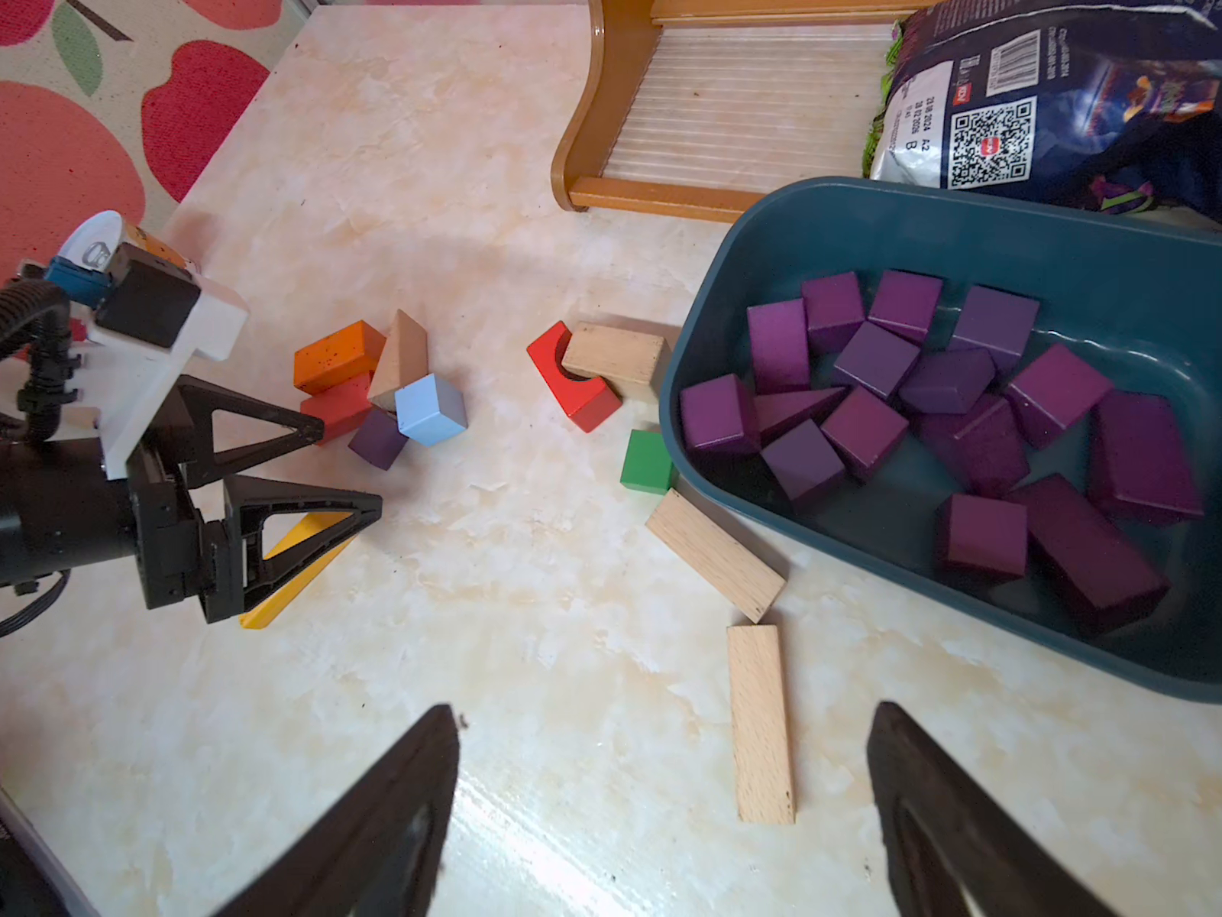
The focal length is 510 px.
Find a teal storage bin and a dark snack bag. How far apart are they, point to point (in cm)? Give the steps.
Teal storage bin: at (1216, 322), depth ≈ 21.8 cm
Dark snack bag: at (1114, 109), depth ≈ 20.7 cm
Difference across the image ≈ 9.5 cm
Depth difference = 21.8 − 20.7 = 1.1 cm
Total distance = √(difference across the image² + depth difference²) = √(9.5² + 1.1²) = 9.6 cm
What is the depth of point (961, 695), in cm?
22.9
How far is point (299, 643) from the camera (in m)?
0.329
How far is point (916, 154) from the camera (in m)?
0.244
